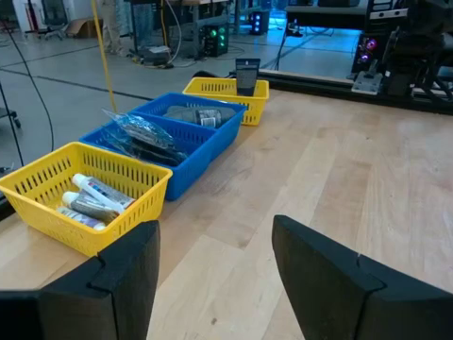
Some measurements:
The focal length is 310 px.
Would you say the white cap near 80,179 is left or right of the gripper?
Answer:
left
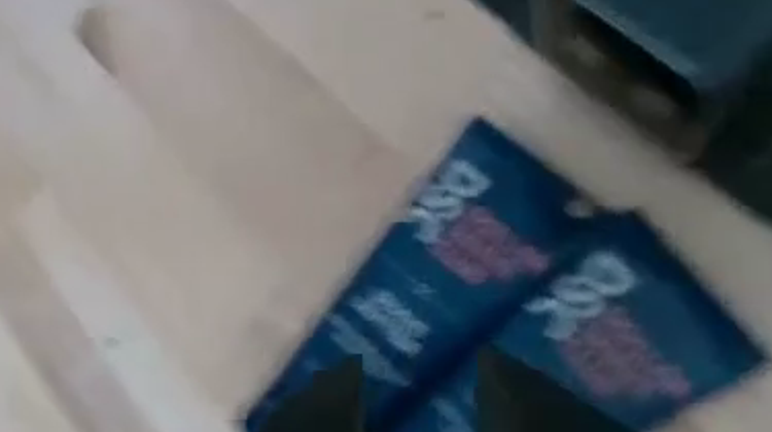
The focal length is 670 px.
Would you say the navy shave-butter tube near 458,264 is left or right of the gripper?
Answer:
right
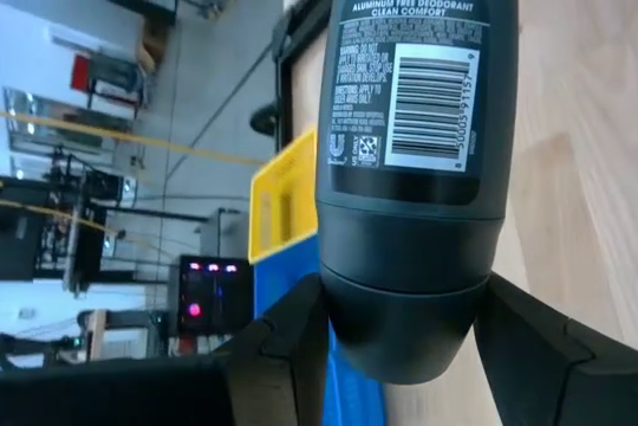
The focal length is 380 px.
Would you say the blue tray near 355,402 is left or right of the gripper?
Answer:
left
